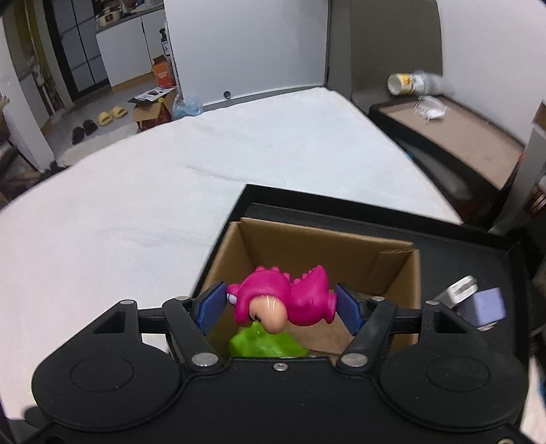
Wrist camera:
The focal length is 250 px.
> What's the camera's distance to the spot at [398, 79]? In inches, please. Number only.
23.2
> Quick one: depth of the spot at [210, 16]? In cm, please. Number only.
97.4
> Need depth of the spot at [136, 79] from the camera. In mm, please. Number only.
1946
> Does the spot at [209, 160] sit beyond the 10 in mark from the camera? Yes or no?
Yes
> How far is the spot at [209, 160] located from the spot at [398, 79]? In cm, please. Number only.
58.3
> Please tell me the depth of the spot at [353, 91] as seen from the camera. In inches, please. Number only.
25.0
